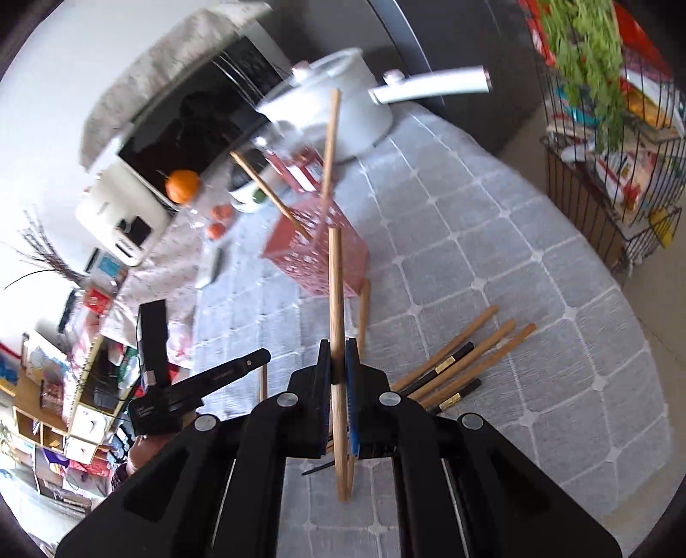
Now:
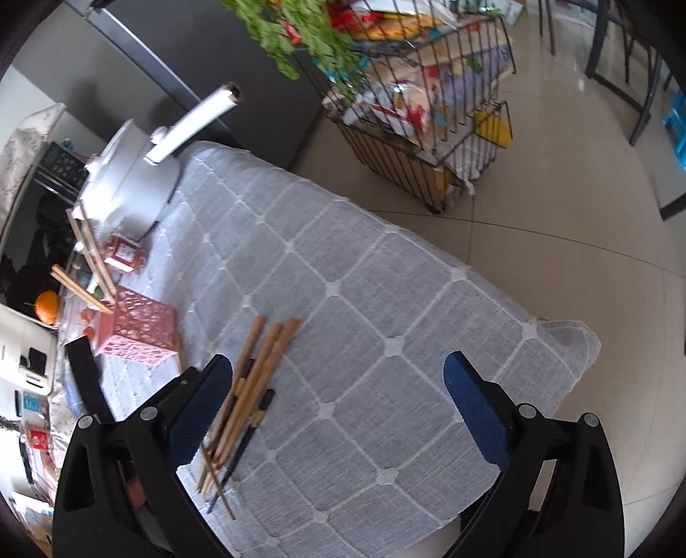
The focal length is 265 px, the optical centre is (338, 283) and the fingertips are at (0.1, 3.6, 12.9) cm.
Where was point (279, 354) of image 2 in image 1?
[505, 350]
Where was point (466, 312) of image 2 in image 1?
[644, 378]
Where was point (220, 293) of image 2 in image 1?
[443, 262]
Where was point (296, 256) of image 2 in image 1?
[543, 267]
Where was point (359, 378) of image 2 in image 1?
[566, 399]
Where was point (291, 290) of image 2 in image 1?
[530, 296]
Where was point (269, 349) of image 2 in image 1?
[495, 342]
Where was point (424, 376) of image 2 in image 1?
[606, 416]
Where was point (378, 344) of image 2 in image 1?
[590, 376]
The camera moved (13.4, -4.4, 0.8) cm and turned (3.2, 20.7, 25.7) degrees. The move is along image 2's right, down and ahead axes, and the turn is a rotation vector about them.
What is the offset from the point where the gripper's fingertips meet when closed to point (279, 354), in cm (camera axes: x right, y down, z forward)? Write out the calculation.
Match in image 1: (505, 350)
Lens distortion: too large to triangulate
Estimated depth: about 22.0 cm
Right of the camera: about -5.1 cm
Down from the camera: about 6.1 cm
From the fingertips = (right, down, depth) - fingertips = (-5.1, 6.1, 22.0) - (0.1, 3.6, 12.9) = (-5.2, 2.5, 9.1) cm
Between the fingers? no
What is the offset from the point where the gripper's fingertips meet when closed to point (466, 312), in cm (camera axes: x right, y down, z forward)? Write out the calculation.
Match in image 1: (644, 378)
Lens distortion: too large to triangulate
Estimated depth: about 17.0 cm
Right of the camera: about 9.0 cm
Down from the camera: about 2.0 cm
From the fingertips = (right, down, depth) - fingertips = (9.0, 2.0, 17.0) - (0.1, 3.6, 12.9) = (8.9, -1.6, 4.1) cm
Between the fingers? no
